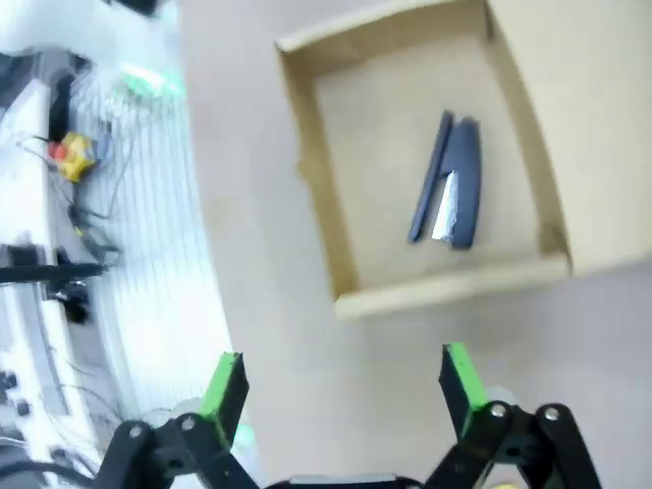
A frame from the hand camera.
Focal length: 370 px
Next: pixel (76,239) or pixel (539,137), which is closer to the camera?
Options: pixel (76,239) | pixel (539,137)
pixel (539,137)
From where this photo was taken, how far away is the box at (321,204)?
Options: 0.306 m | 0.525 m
0.306 m
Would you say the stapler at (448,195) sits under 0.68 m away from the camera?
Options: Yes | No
Yes
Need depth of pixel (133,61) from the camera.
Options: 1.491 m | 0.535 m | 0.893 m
0.535 m
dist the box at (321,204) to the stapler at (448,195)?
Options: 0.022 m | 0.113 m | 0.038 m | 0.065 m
0.113 m
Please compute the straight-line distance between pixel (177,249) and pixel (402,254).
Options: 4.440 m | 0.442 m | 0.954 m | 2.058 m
0.442 m
